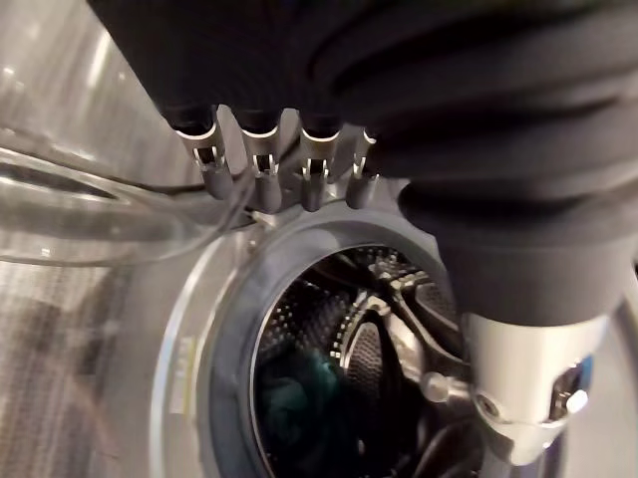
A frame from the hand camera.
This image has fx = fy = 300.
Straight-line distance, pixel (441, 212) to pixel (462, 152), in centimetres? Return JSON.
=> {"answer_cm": 1.5}
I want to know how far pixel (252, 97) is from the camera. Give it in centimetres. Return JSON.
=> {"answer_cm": 7.2}
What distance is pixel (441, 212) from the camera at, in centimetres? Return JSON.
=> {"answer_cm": 6.9}
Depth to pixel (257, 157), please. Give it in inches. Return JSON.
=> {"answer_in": 5.8}
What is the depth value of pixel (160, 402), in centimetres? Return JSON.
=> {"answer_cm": 38.3}
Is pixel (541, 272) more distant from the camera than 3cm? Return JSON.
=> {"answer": true}
